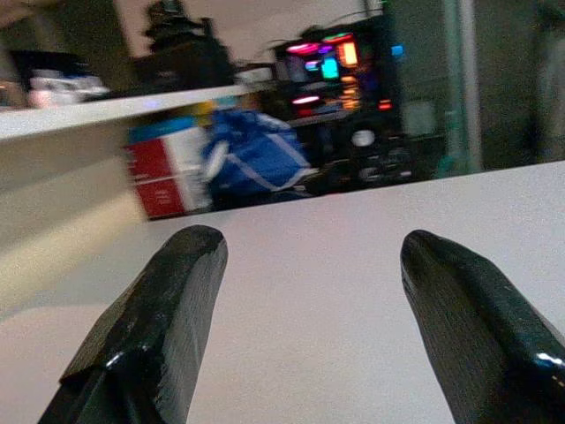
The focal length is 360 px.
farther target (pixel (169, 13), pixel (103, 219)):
pixel (169, 13)
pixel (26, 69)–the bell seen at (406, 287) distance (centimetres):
No bell in view
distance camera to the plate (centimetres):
Not visible
